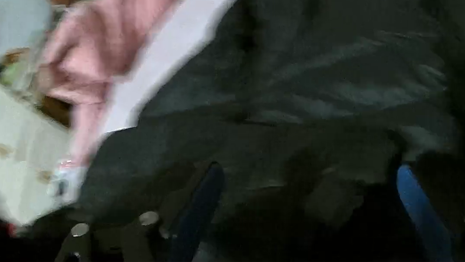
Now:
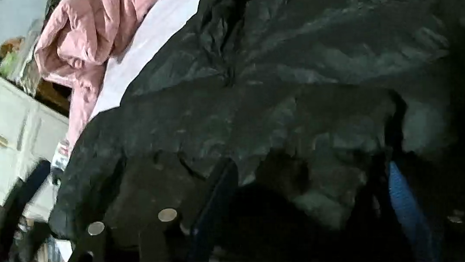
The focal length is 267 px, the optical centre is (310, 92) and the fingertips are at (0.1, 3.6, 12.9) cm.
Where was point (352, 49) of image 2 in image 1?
[362, 82]
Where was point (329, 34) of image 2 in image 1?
[339, 67]
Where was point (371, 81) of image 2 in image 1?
[377, 115]
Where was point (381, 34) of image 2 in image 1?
[388, 70]
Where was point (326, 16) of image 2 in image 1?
[337, 49]
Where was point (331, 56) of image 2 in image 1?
[343, 88]
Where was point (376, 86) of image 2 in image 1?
[380, 124]
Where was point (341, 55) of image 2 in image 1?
[352, 87]
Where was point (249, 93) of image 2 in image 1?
[264, 120]
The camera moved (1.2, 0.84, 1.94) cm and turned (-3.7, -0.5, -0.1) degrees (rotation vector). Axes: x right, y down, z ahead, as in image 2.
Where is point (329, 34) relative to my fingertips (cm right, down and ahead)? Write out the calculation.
Same point in image 1: (339, 67)
Lens distortion: too large to triangulate
Depth by eye ≈ 17.7 cm
Right of the camera = (x − centre x) × depth ÷ focal length = (329 − 310) × 17.7 ÷ 267 = 1.3 cm
Down from the camera = (y − centre y) × depth ÷ focal length = (34 − 92) × 17.7 ÷ 267 = -3.8 cm
From the fingertips = (right, down, depth) − fingertips = (1.3, -3.8, 17.7) − (0.1, 3.6, 12.9) = (1.2, -7.4, 4.8) cm
Between the fingers? no
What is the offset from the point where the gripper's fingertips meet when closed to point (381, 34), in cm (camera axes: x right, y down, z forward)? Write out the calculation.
Same point in image 1: (388, 70)
Lens distortion: small
Corrected for the turn = (388, 70) rotated by (3.7, 0.5, 0.1) degrees = (391, 53)
Disparity in y = 53 − 34 = 19 px
Pixels from centre = 53 − 92 = -39 px
Depth = (focal length × move down − pixels from centre × move ahead) ÷ disparity = (267 × 0.84 − (-39) × 1.94) ÷ 19 = (224.28 − (-75.66)) ÷ 19 = 299.94 ÷ 19 = 15.8 cm
Right of the camera = (x − centre x) × depth ÷ focal length = (381 − 310) × 15.8 ÷ 267 = 4.2 cm
Down from the camera = (y − centre y) × depth ÷ focal length = (34 − 92) × 15.8 ÷ 267 = -3.4 cm
From the fingertips = (right, down, depth) − fingertips = (4.2, -3.4, 15.8) − (0.1, 3.6, 12.9) = (4.1, -7.0, 2.9) cm
Between the fingers? no
